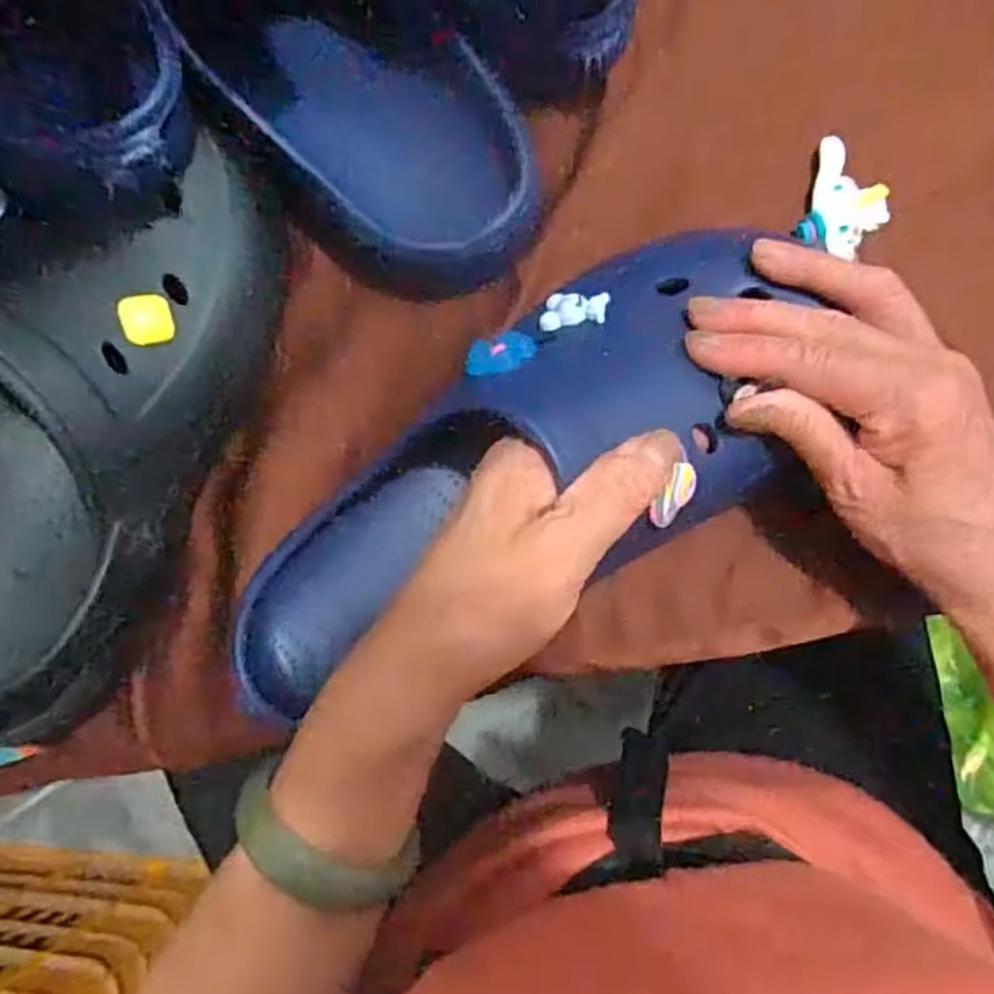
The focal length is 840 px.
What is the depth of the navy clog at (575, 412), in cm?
30.7
